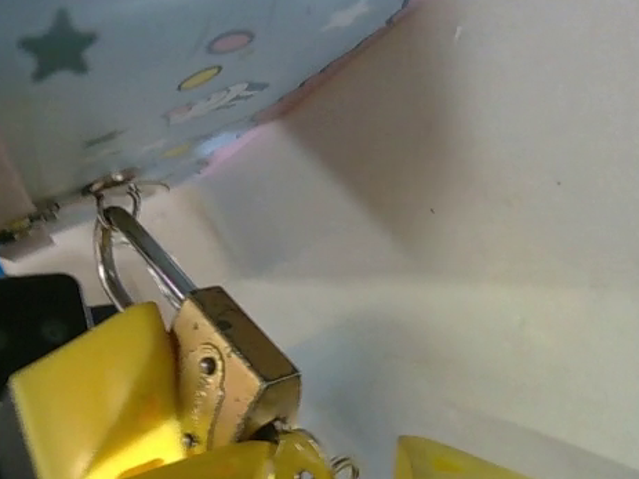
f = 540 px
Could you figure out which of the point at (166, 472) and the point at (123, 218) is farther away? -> point at (123, 218)
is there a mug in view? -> No, there's no mug in view.
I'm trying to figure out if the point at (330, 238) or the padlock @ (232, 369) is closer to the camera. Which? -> padlock @ (232, 369)
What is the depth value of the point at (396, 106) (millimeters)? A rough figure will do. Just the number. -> 95
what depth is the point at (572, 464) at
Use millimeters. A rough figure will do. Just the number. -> 92
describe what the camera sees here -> A worn brass padlock hangs by its shackle from a metal ring on a pale blue item decorated with stars and ovals, with yellow gripper fingers close by and a plain off-white surface behind.
